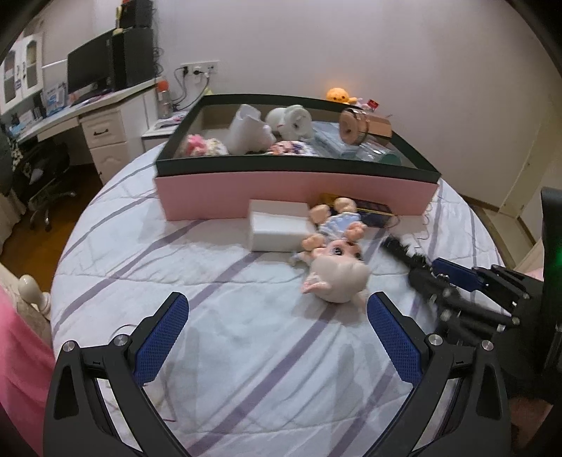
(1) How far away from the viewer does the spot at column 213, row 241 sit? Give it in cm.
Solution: 16.5 centimetres
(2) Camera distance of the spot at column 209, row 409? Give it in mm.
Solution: 82 millimetres
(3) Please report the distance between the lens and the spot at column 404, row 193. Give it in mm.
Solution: 190 millimetres
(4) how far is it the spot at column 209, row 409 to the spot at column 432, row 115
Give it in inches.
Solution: 75.6 inches
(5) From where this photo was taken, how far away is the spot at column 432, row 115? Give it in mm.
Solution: 1162 millimetres
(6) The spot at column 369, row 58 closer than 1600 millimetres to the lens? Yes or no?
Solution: yes
